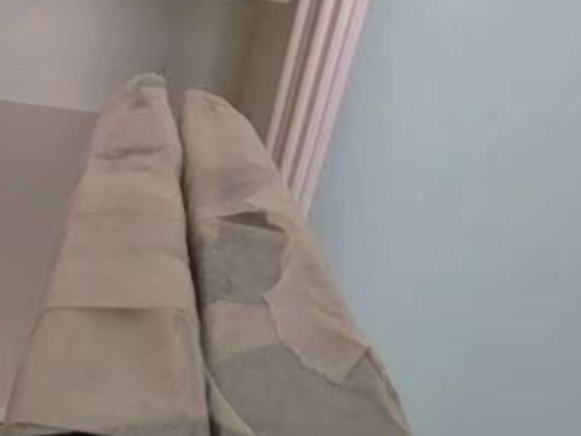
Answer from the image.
- Compute the depth of the point at x=479, y=346 in camera coordinates. [inches] Just the number.
= 25.9
- What's the as-the-crow-flies distance from the point at x=32, y=172 to the point at x=55, y=147, in inches? Just the number.
= 2.2
- When you look at this picture and think about how far things are from the camera, which would you say is nearer, the point at x=55, y=147 or the point at x=433, y=362?
= point at x=433, y=362
